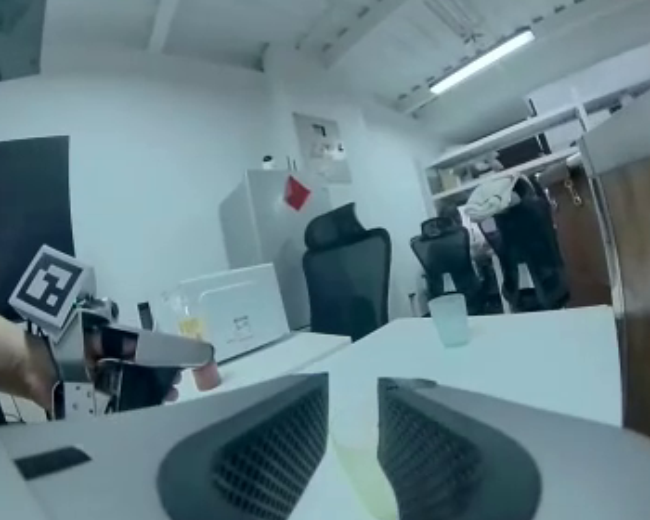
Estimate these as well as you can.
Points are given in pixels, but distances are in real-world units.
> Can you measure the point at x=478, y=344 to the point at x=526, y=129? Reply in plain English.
Just about 2.94 m.
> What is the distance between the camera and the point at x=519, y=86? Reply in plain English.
It's about 2.57 m away.
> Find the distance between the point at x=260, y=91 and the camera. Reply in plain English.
I'd estimate 2.14 m.
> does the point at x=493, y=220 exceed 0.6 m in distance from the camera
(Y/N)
Y
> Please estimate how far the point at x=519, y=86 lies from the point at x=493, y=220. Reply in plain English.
Approximately 2.51 m.
